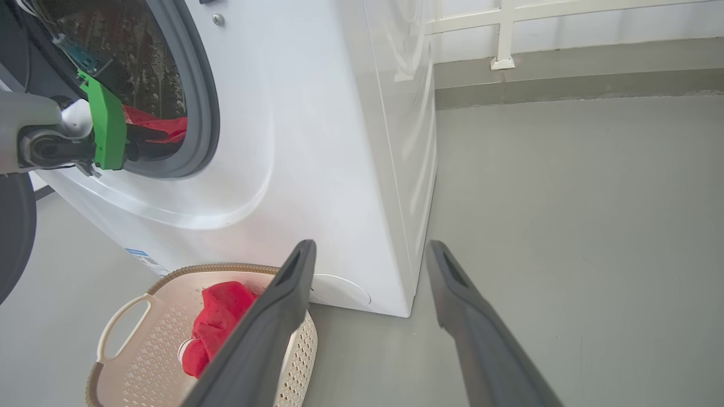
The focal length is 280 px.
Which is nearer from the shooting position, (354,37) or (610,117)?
(354,37)

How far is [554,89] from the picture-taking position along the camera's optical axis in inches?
28.68

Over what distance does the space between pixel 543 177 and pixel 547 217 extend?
11.4 centimetres

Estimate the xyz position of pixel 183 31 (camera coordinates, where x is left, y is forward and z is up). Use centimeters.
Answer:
(13.1, 20.0, 12.8)

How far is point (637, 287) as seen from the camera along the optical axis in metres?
0.36

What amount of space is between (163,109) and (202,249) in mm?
251

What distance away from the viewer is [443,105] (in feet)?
2.76

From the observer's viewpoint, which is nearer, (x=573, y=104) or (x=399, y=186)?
(x=399, y=186)

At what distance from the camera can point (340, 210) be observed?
0.27m

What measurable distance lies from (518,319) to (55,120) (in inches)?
22.10

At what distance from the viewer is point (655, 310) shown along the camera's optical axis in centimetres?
33.6

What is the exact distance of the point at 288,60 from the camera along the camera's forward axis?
0.18m

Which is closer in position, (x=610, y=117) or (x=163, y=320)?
(x=163, y=320)

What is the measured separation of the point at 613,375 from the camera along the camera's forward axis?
302 millimetres

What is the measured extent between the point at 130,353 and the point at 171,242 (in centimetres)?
16.2

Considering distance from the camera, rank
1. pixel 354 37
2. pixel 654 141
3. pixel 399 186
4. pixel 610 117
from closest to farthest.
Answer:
pixel 354 37 → pixel 399 186 → pixel 654 141 → pixel 610 117

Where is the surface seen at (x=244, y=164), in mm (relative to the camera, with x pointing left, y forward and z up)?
(119, 286, 40)

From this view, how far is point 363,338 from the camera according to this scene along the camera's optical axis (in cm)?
40.9

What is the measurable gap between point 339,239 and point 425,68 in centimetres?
28.6

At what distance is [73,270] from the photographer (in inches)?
28.31

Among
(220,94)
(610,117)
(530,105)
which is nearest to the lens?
(220,94)

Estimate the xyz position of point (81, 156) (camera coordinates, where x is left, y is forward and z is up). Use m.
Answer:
(0.257, 0.245, 0.043)

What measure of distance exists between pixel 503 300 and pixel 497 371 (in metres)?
0.40
